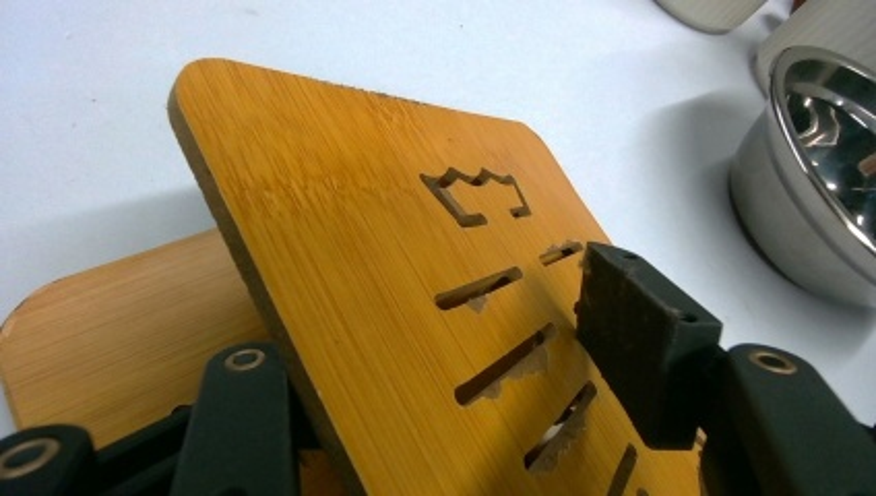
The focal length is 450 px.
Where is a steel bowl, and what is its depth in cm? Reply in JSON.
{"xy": [804, 164], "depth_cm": 15.8}
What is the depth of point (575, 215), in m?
0.15
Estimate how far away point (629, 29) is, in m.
0.25
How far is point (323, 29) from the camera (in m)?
0.17
